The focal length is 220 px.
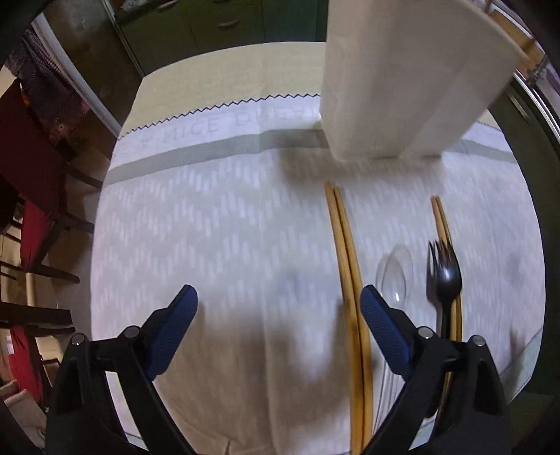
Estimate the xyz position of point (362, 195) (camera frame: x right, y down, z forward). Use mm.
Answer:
(67, -28, 159)

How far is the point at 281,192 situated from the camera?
0.533 feet

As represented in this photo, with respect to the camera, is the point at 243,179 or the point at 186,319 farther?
the point at 243,179

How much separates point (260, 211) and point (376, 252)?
0.091 m

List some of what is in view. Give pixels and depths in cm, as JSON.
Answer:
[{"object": "spoon", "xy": [393, 276], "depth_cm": 14.1}, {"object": "fork", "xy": [445, 280], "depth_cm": 12.5}]

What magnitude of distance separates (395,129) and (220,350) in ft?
0.664

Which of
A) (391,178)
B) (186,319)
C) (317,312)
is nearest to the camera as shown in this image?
(186,319)

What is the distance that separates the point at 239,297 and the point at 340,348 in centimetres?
7.9

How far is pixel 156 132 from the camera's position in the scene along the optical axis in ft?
0.630

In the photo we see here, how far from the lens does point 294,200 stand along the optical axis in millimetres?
160

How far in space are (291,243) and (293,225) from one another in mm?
13

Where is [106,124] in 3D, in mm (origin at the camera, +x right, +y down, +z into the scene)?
(-687, -425, 579)

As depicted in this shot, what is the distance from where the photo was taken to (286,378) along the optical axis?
0.125 metres

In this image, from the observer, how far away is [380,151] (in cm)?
15.5

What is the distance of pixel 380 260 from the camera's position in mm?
145

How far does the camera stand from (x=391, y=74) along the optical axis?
7.8 centimetres

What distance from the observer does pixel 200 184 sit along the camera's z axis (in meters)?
0.169
